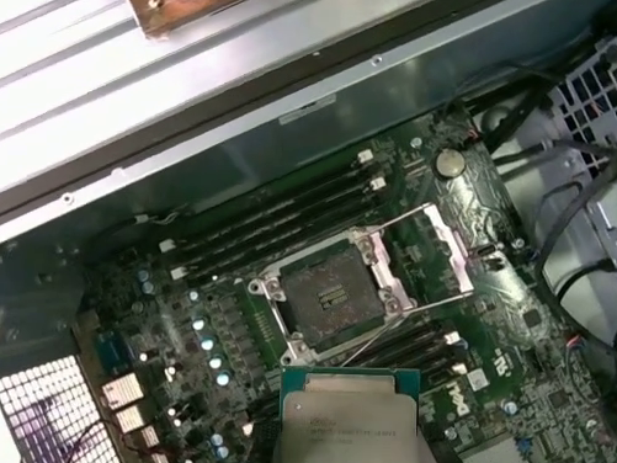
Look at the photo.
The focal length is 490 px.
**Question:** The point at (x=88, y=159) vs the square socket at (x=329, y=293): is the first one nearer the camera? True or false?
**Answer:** true

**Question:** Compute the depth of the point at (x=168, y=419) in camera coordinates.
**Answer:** 336 millimetres

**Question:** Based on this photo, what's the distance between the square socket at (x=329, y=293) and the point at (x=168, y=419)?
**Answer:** 142 millimetres

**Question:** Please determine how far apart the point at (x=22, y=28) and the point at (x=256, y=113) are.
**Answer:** 294 millimetres

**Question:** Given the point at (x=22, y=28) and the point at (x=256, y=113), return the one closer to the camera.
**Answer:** the point at (x=256, y=113)

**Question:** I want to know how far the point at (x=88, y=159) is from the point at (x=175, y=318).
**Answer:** 170 millimetres

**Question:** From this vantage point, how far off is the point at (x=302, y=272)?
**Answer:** 340 millimetres

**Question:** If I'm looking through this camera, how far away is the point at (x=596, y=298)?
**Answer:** 348 millimetres

